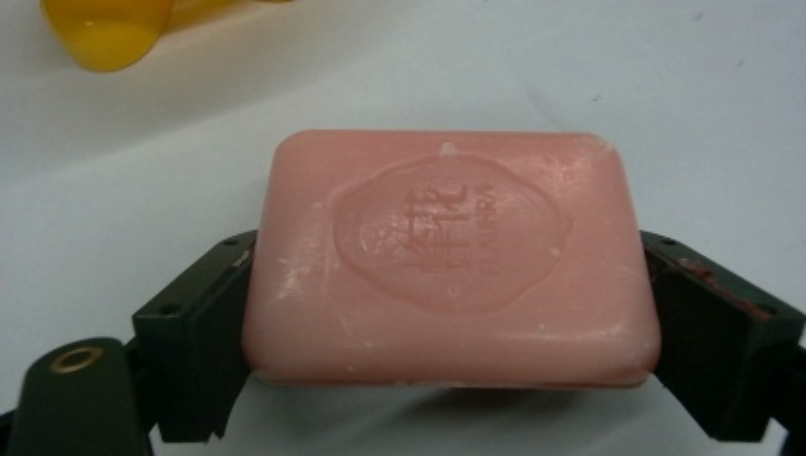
Question: Longest side of the pink soap — how long (cm)? No need to be exact. Leave out the unit.
Answer: 7

Question: Could a parallel gripper set to 8 centimetres close around the pink soap? Return a boolean.
Answer: True

Question: What's the distance to the pink soap from the camera position (cm)? No need to be exact. Leave out the unit.
Answer: 7

